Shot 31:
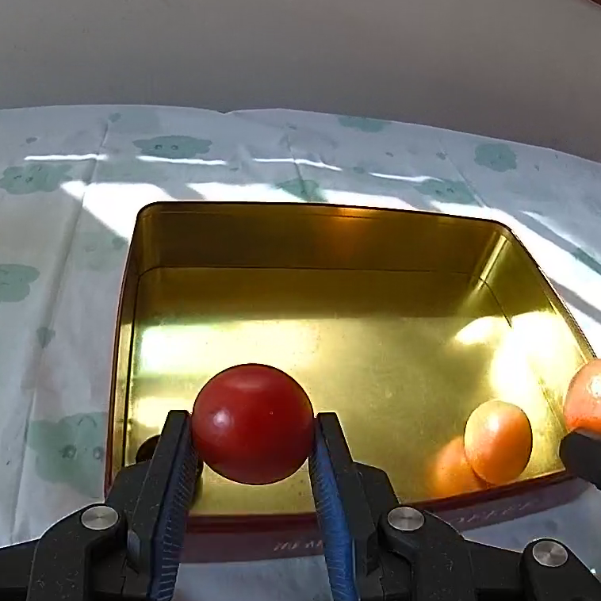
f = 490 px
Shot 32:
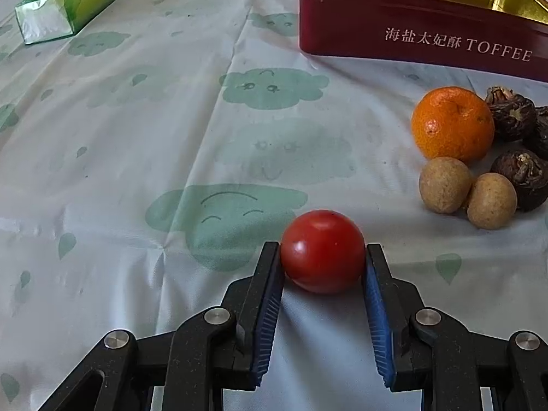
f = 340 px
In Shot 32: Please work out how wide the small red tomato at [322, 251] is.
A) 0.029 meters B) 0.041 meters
A)
